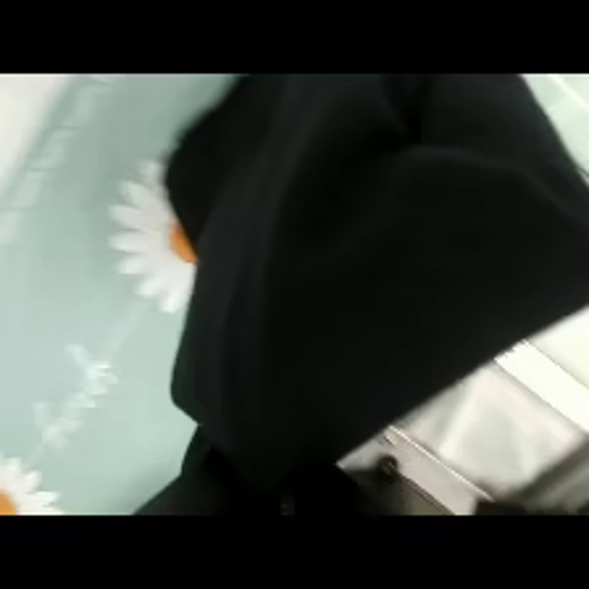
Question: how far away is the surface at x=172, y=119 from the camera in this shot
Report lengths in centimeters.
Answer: It's about 41.6 centimeters away.

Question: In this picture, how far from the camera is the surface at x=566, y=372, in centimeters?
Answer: 43.7 centimeters.

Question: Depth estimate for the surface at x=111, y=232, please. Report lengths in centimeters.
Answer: 45.4 centimeters or so.

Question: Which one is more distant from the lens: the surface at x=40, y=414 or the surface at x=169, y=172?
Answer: It's the surface at x=40, y=414.

